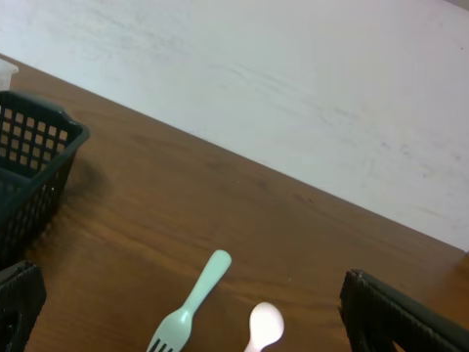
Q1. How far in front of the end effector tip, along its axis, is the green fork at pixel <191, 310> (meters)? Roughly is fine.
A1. about 0.14 m

